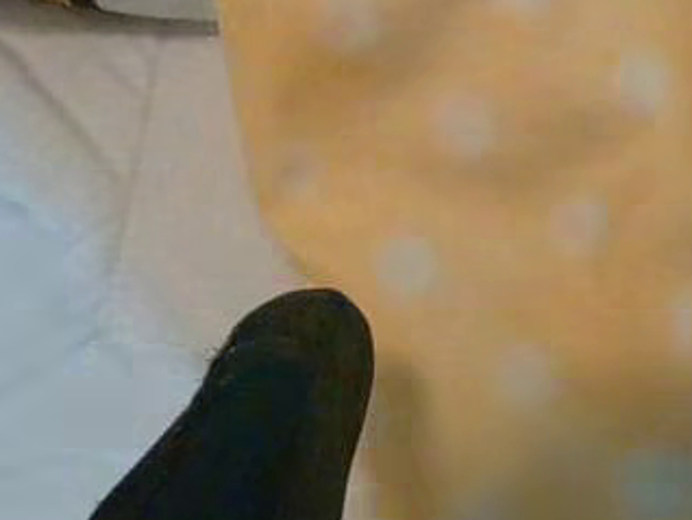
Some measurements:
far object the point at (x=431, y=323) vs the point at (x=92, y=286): The point at (x=92, y=286).
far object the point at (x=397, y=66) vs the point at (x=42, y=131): The point at (x=42, y=131).
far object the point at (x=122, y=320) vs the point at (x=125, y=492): The point at (x=122, y=320).
